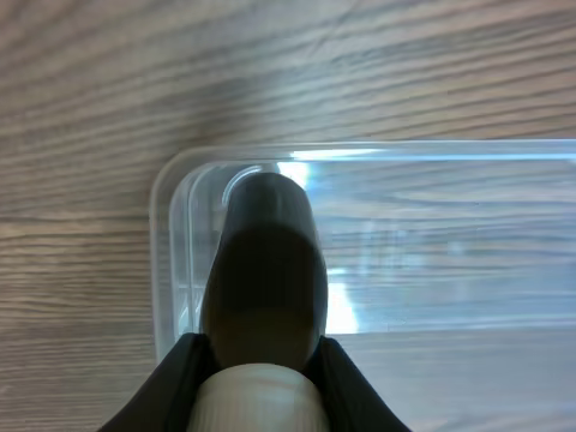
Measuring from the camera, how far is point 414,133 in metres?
0.231

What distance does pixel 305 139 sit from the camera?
0.225 meters

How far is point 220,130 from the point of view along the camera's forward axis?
0.716ft

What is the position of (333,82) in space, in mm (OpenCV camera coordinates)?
(25, -74, 219)

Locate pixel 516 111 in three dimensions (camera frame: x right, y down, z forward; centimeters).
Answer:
(13.1, -6.1, 23.5)

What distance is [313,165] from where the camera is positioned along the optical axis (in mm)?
228

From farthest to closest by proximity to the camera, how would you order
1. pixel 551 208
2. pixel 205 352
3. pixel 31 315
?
pixel 551 208 → pixel 31 315 → pixel 205 352

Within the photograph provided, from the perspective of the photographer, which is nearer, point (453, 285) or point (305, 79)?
point (305, 79)

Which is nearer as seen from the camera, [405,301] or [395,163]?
[395,163]

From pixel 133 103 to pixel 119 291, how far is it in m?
0.112

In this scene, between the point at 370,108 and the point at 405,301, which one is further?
the point at 405,301

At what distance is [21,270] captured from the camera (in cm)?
22.2

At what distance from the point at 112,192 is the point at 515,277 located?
0.836ft

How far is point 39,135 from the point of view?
0.680 ft

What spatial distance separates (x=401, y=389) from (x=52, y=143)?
0.881ft

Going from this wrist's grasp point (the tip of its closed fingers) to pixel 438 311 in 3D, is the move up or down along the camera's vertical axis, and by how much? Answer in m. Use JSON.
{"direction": "down", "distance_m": 0.027}

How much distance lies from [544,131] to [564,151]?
1.9 centimetres

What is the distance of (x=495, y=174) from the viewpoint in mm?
241

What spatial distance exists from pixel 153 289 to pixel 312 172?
0.120 m

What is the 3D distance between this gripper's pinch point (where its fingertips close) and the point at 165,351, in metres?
0.173

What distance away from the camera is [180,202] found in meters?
0.224

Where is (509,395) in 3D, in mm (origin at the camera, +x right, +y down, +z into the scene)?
(152, 124, 278)

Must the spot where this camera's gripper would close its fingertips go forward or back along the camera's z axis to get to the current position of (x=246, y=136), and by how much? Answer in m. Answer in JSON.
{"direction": "forward", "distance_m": 0.126}

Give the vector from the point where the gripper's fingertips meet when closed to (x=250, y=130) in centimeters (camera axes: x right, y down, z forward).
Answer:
(-1.3, -8.3, 12.5)

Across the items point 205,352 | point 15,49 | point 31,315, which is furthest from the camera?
point 31,315

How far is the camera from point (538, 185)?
0.806 feet
